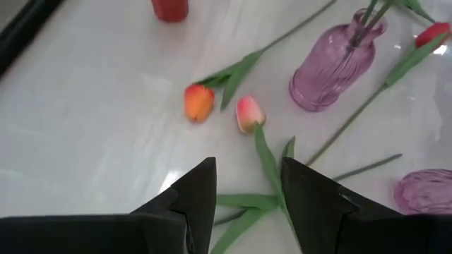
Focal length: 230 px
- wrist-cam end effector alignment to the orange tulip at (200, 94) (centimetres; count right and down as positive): [-4.4, -0.1]
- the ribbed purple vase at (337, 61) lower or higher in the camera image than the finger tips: higher
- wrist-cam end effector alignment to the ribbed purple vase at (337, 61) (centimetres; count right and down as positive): [9.7, -4.2]
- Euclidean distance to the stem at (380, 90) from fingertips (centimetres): 31.1
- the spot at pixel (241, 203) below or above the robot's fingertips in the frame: below
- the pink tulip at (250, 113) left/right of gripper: right
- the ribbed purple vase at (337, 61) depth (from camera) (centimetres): 22.4
